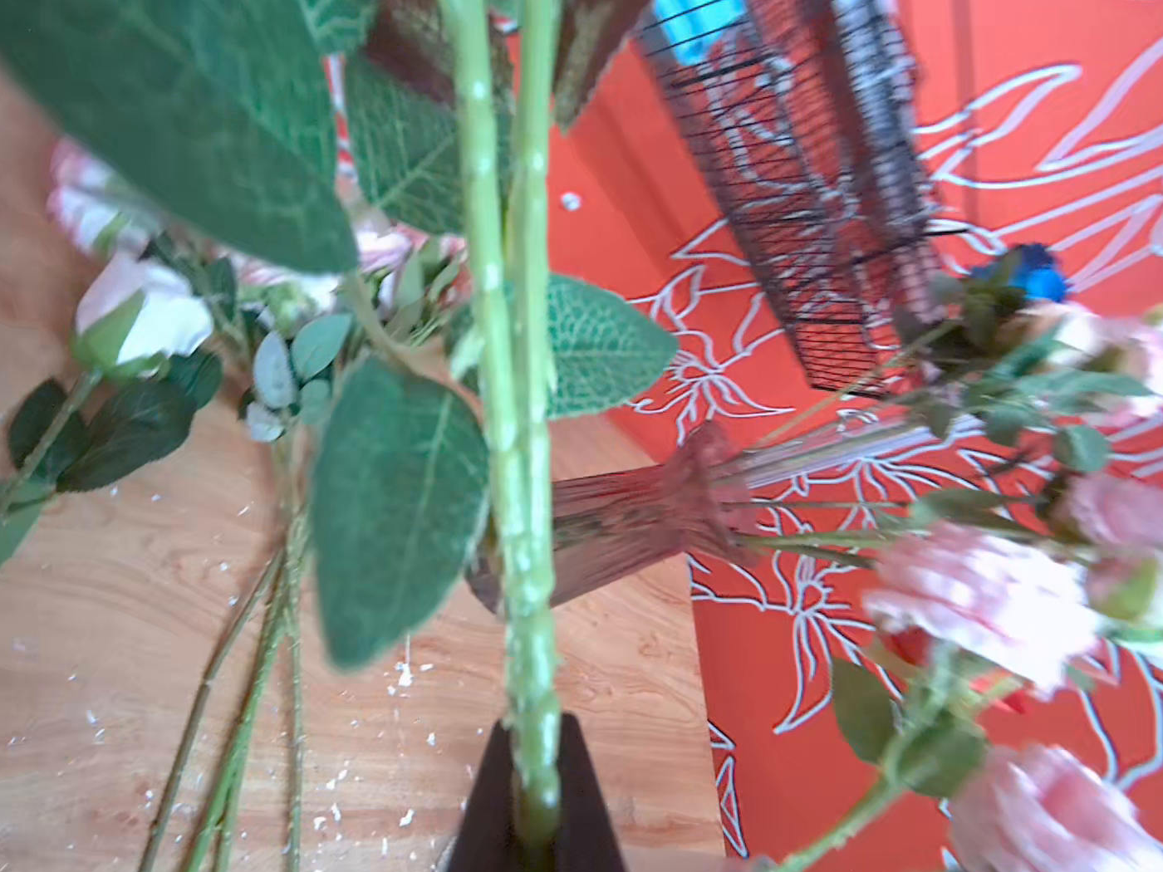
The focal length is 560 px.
Taking x to grow rightward, would the offset dx = x_centre - x_object for the pink bloom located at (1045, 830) be negative or positive?
=> negative
If you convert top-origin pixel y to y-up coordinates using y' = height - y, which has the smaller y', the pink peony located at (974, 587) or the pink bloom?
=> the pink bloom
Reading the image from its top edge downward, does the pink bloom come after the pink peony?
=> yes
